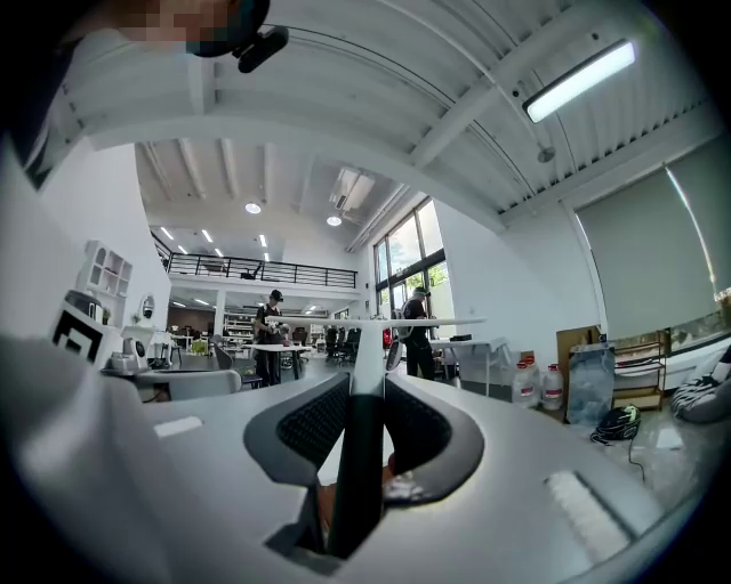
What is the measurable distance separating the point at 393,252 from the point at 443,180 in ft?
13.26

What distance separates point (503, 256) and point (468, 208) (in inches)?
43.61

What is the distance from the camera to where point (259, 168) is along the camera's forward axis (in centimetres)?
426.5

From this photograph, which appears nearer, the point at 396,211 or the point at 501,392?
the point at 501,392

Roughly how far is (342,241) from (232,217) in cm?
468.9

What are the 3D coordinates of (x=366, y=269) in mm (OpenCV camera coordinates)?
(-130, -610, 6573)

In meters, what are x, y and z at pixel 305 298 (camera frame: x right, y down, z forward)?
(-2.515, 0.507, 6.468)

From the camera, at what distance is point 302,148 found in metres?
1.04

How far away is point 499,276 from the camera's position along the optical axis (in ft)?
7.55

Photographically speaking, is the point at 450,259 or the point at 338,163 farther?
the point at 338,163

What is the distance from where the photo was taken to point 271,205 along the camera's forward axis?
586.4cm

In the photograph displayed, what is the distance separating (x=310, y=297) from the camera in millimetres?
6180

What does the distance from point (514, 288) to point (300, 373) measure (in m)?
4.42

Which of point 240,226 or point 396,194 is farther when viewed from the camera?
point 240,226

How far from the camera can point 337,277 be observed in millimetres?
6917

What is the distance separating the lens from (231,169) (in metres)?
3.87

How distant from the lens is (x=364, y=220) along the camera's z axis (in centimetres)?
614.4
